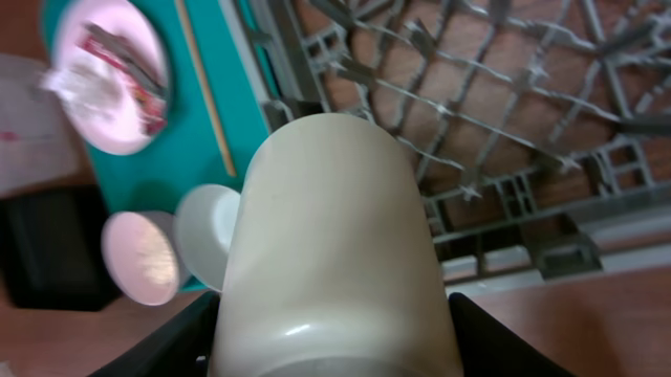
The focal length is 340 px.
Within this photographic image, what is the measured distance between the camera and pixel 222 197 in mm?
378

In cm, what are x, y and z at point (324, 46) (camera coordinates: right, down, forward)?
(-0.7, -12.6, 30.3)

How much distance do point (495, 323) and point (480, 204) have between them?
9.04 inches

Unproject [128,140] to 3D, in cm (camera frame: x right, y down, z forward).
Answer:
(-26.3, -6.0, 43.7)

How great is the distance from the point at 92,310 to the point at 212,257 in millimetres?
261

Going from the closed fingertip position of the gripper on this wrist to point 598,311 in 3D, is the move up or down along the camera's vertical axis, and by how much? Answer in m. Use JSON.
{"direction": "down", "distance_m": 0.065}

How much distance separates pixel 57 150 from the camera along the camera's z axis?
463 millimetres

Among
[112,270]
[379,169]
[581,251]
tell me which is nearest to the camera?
[379,169]

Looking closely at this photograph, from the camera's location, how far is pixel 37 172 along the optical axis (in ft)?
1.442

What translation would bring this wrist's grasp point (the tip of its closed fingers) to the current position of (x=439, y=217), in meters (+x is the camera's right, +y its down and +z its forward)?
(0.094, -0.009, 0.201)

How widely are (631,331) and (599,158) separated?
141 mm

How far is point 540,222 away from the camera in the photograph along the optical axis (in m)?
0.265

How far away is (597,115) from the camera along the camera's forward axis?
9.48 inches

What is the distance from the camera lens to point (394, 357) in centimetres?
6.6

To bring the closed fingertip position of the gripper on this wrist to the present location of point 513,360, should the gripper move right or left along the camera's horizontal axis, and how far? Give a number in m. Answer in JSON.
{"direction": "right", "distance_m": 0.032}

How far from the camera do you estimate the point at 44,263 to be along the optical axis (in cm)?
57.2

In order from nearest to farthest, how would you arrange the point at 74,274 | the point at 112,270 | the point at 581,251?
1. the point at 581,251
2. the point at 112,270
3. the point at 74,274

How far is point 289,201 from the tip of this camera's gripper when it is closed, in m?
0.033

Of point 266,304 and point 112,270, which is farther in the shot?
point 112,270

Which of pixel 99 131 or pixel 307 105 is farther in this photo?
pixel 99 131

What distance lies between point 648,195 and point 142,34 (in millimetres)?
476

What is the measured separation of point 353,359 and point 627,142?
0.272 meters

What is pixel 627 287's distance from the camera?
259mm

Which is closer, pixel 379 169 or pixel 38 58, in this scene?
pixel 379 169

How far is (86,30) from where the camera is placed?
365mm

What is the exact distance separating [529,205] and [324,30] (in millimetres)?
225

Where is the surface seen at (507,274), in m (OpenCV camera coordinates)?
(0.104, 0.052, 0.201)
